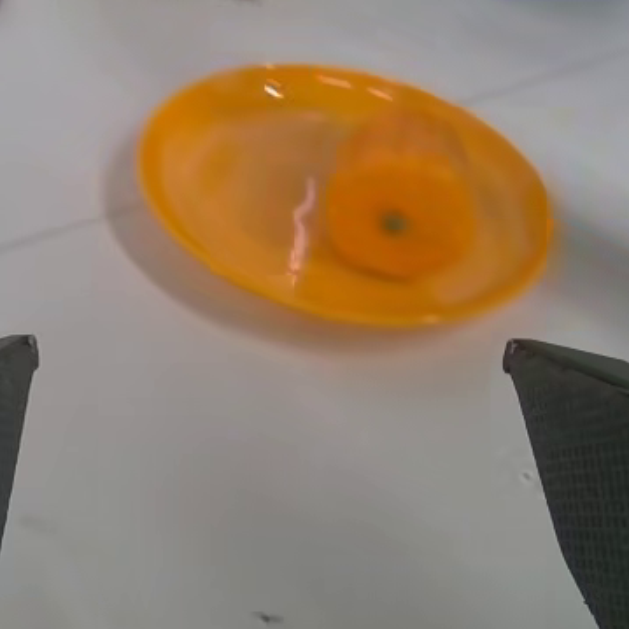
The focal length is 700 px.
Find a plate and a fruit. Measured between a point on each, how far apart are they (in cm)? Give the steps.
Plate: at (228, 233), depth: about 30.2 cm
Fruit: at (398, 216), depth: about 27.6 cm
Offset in the image plane: about 6.7 cm
Depth offset = 30.2 - 27.6 = 2.6 cm
Straight-line distance = sqrt(offset in the image plane^2 + depth offset^2) = sqrt(6.7^2 + 2.6^2) = 7.2 cm
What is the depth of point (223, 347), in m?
0.263
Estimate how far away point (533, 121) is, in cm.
41.3
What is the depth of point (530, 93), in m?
0.439
